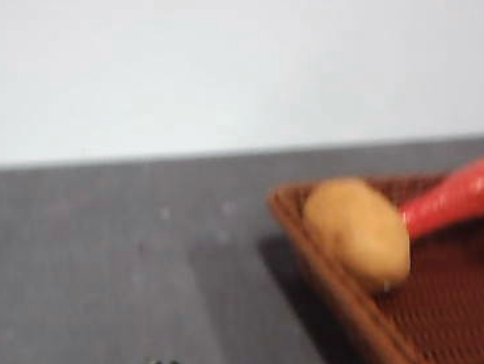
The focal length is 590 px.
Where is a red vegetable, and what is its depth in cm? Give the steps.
Location: (482, 188)
Edges: (449, 175), (466, 219)
Size in the image = √((466 − 449)² + (219 − 175)²) = 47 px
Actual size ≈ 3.6 cm
Distance from the camera = focal length × actual size / size in the image = 590 × 3.6 / 47 = 45.2 cm
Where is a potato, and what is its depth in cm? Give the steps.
Location: (353, 221)
Edges: (318, 185), (407, 275)
Size in the image = √((407 − 318)² + (275 − 185)²) = 127 px
Actual size ≈ 8.8 cm
Distance from the camera = focal length × actual size / size in the image = 590 × 8.8 / 127 = 40.9 cm
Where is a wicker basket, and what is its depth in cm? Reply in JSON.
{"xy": [466, 347], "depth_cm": 35.8}
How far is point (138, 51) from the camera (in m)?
0.696
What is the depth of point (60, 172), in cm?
71.6
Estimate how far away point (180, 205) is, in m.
0.609
